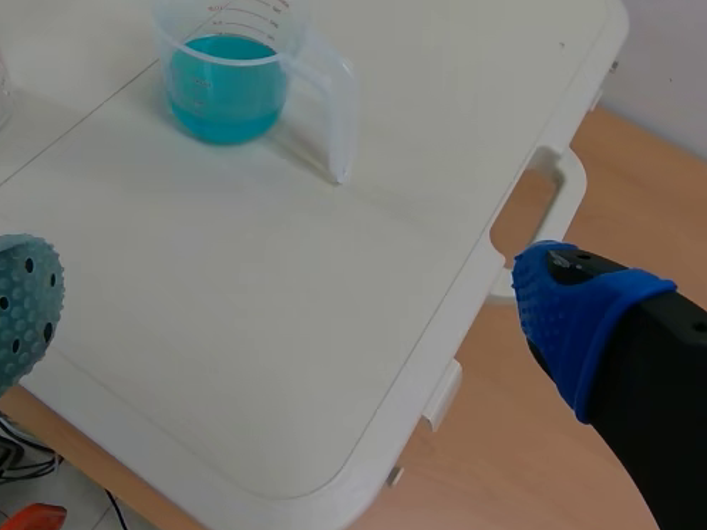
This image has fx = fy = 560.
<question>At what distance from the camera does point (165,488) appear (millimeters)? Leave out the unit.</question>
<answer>273</answer>
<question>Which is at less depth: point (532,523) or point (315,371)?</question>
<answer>point (315,371)</answer>
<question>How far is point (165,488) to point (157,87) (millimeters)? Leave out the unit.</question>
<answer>259</answer>
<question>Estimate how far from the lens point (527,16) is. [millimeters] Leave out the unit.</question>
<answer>481</answer>
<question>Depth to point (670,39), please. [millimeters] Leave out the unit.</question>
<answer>633</answer>
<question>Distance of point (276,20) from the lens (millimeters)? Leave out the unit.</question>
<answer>347</answer>
